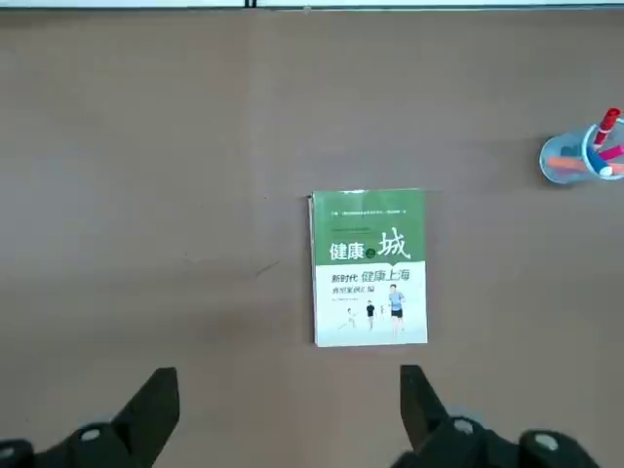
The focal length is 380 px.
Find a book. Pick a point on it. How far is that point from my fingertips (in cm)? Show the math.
Where the fingertips would meet: at (292, 368), depth ≈ 15.6 cm
Book: at (367, 233), depth ≈ 57.7 cm
Forward = object depth - fingertip depth = 57.7 - 15.6 = 42.1 cm
Right of the fingertips ≈ 9.1 cm
Down from the fingertips ≈ -5.8 cm
Total distance = √(forward² + right² + down²) = √(42.1² + 9.1² + (-5.8)²) = 43.5 cm
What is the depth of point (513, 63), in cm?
63.1
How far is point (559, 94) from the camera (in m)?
0.638
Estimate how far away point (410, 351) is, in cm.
63.2
